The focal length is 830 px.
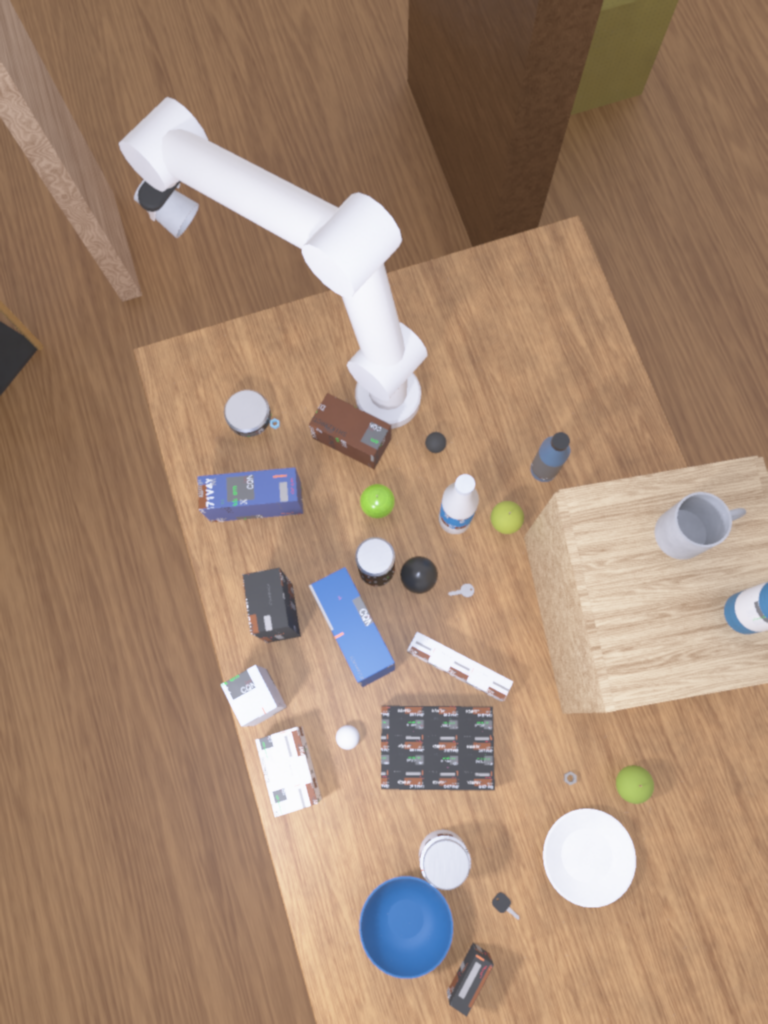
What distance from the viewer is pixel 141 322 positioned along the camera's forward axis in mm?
2540

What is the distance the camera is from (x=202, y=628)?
2.312 m

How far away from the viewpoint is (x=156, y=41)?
2788 mm

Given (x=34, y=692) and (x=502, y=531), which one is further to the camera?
(x=34, y=692)

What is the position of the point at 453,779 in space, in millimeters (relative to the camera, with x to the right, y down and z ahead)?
(114, 439, 1363)

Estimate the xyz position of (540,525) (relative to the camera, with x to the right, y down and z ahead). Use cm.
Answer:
(25.4, 2.2, 134.9)

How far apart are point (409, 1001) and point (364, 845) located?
24.5 cm

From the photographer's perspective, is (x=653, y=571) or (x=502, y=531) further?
(x=502, y=531)

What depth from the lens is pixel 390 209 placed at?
262.1 centimetres

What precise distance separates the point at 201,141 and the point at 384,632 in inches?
33.33

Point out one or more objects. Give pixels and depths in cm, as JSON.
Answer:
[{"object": "mug", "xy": [696, 524], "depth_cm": 119.3}]

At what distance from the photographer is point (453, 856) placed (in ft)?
4.217

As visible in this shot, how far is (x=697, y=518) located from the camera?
119.5 cm

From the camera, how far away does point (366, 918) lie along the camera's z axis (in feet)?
4.362

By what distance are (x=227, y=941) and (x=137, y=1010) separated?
271 millimetres

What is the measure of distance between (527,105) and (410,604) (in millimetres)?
1167

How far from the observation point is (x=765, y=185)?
2.622 m

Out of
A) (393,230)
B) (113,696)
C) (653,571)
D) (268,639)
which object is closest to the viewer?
(393,230)
